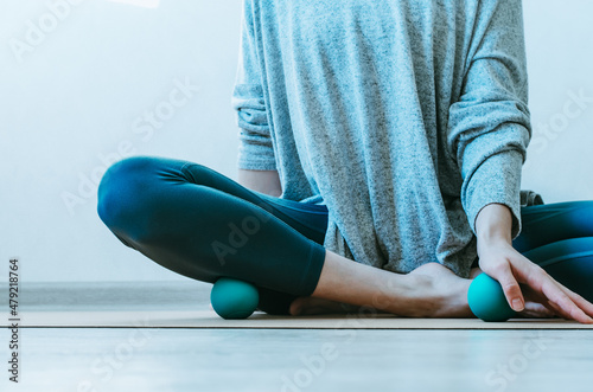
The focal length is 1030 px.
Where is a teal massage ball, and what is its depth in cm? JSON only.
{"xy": [489, 300], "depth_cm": 131.6}
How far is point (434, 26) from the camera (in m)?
1.575
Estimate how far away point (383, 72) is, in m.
1.585
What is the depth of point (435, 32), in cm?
157.4
